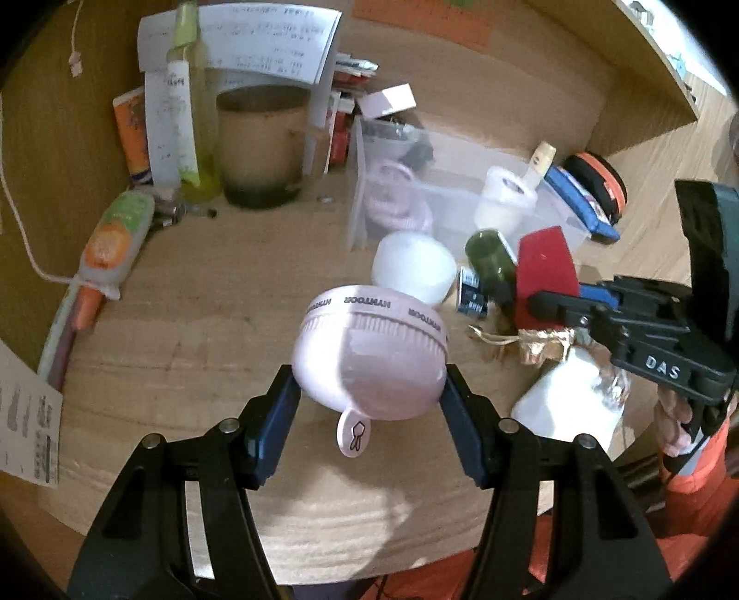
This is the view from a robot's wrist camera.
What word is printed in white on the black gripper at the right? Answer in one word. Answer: DAS
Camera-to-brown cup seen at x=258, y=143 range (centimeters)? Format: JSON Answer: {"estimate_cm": 20.0}
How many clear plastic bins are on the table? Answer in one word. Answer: One
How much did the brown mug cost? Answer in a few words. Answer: Can't tell from the photo.
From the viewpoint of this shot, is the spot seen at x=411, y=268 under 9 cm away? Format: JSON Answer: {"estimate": false}
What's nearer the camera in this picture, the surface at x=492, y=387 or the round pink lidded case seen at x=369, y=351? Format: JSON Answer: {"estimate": "round pink lidded case seen at x=369, y=351"}
